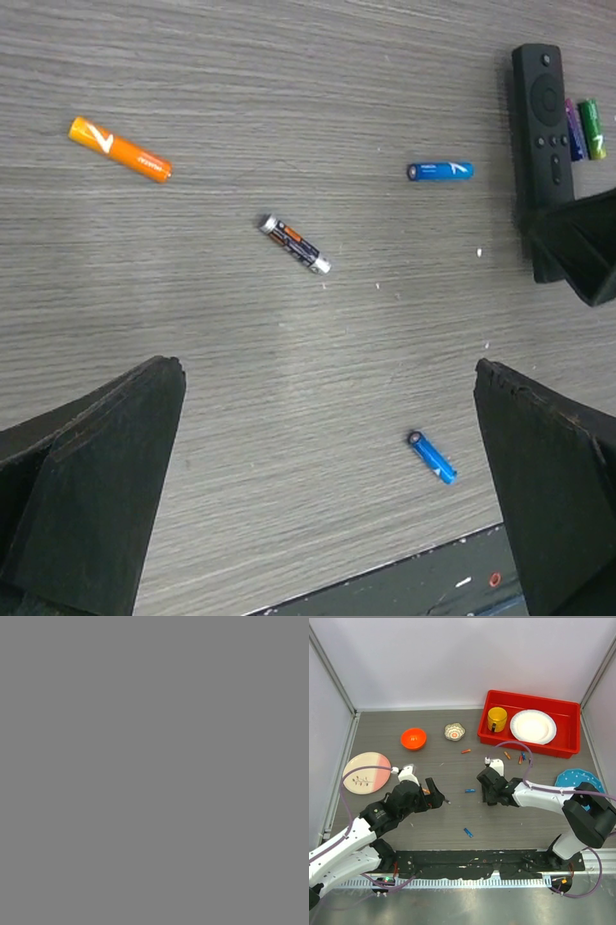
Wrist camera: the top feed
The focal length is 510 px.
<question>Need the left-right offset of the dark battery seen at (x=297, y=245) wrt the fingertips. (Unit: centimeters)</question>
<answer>Looks like 1.8 centimeters to the left.</answer>
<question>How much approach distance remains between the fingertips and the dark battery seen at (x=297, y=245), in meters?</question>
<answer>Estimated 0.110 meters.</answer>
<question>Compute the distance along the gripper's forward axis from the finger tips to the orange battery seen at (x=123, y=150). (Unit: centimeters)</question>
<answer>11.2 centimeters ahead.</answer>
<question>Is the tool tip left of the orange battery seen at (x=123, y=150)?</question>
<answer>no</answer>
